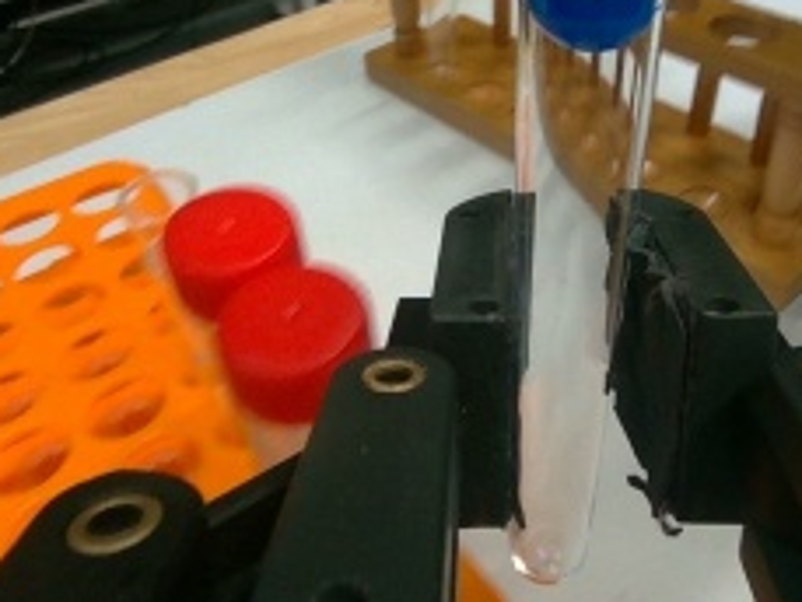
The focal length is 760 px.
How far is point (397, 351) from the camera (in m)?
0.074
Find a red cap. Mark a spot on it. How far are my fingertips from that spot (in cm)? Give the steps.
Where the fingertips would meet: pixel (561, 282), depth ≈ 11.4 cm
Red cap: pixel (292, 316), depth ≈ 10.1 cm
Ahead = object depth - fingertip depth = 10.1 - 11.4 = -1.3 cm
Right of the fingertips ≈ -3.7 cm
Down from the fingertips ≈ 0.4 cm
Straight-line distance = √(ahead² + right² + down²) = √((-1.3)² + (-3.7)² + 0.4²) = 3.9 cm
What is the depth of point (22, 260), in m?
0.222
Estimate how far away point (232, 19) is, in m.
1.927
